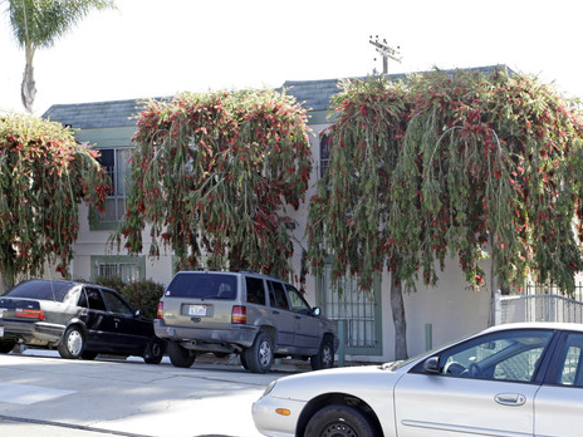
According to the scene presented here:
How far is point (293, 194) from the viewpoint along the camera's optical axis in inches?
784

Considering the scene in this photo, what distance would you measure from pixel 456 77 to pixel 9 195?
10244 millimetres

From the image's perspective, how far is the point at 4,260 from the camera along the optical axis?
21620mm

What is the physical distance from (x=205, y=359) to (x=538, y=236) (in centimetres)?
776

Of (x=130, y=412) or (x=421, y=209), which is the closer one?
(x=130, y=412)

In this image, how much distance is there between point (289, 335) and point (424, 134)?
434cm

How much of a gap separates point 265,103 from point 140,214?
3.60 meters

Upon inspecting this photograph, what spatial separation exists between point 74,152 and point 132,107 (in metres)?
2.66

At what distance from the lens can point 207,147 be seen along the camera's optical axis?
19466mm

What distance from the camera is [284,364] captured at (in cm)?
2010

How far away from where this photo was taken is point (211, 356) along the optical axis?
2094 cm

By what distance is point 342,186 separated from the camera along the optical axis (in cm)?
1807

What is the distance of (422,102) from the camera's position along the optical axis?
1764cm

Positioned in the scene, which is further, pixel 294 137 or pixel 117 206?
pixel 117 206

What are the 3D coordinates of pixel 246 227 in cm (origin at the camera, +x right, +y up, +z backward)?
(-89, -19, -1913)

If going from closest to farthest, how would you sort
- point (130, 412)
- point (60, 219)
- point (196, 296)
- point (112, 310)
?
point (130, 412)
point (196, 296)
point (112, 310)
point (60, 219)

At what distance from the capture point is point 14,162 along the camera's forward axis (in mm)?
21402

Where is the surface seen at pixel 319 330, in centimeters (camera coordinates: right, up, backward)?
(54, -215, -1823)

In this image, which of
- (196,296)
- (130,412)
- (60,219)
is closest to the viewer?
(130,412)

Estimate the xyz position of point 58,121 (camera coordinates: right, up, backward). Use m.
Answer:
(-6.08, 2.54, -25.00)

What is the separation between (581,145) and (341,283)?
5.66m

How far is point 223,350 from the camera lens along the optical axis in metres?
15.7
